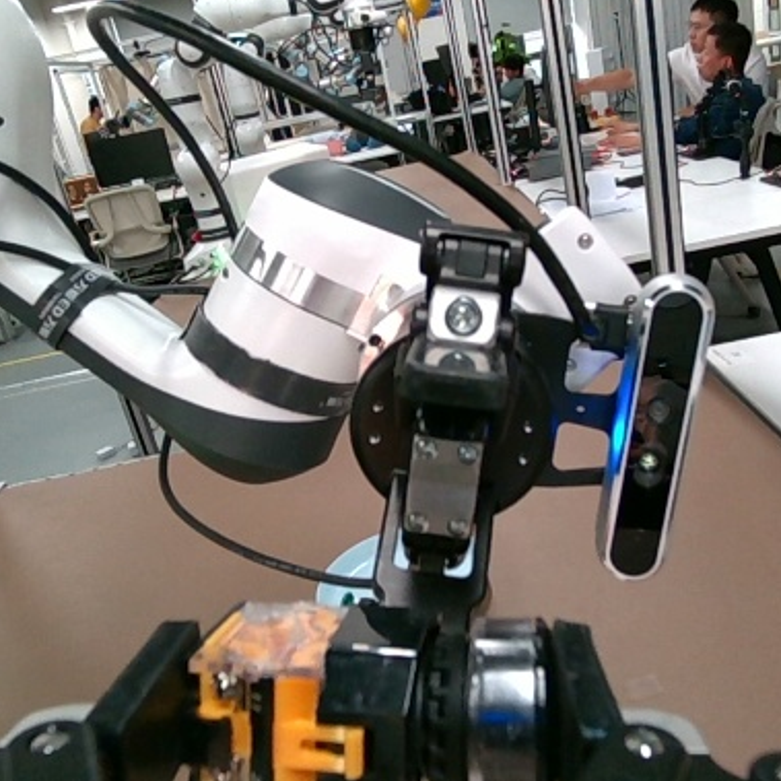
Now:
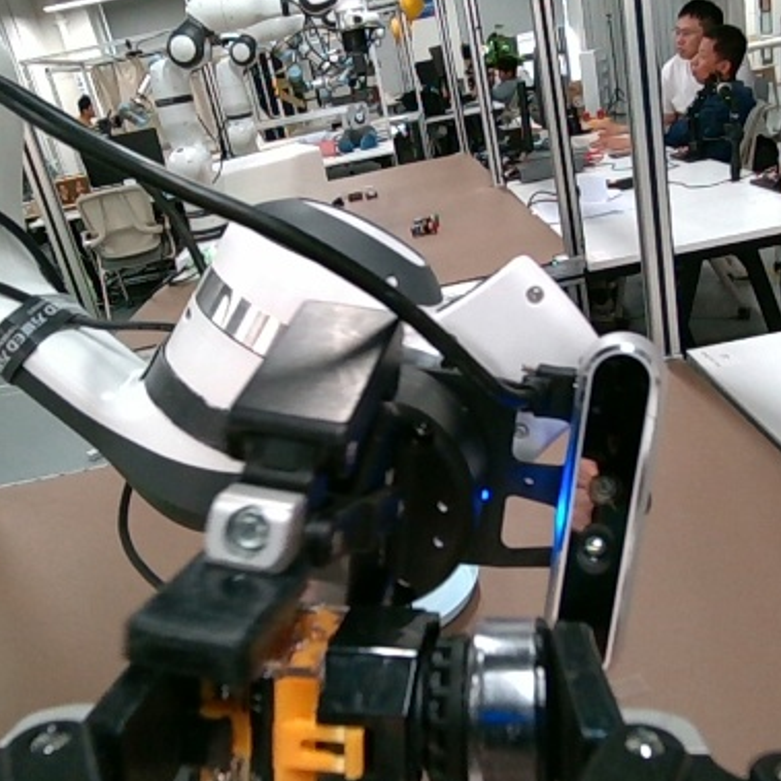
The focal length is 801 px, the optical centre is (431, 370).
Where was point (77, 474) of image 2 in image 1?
[86, 474]
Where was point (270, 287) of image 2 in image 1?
moved
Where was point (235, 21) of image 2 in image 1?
[243, 20]
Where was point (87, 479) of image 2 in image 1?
[96, 479]
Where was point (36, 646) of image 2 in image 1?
[46, 645]
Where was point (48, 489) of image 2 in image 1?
[58, 488]
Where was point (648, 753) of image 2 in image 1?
on the gripper
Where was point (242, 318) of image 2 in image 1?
moved
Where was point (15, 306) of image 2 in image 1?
moved
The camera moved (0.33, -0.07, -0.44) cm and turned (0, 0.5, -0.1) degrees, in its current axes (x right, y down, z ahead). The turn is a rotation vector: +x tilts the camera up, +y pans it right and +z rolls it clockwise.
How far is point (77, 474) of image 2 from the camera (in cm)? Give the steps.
Same point in image 1: (86, 474)
Lens distortion: small
With the camera's turn undone = (86, 474) rotated by (0, -0.5, 0.1) degrees = (77, 474)
Disparity in x = 77 - 77 = 0 px, too small to triangulate
Depth by eye: about 129.4 cm
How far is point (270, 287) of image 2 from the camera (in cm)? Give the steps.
Same point in image 1: it moved, so can't triangulate
Depth by eye: about 26.6 cm
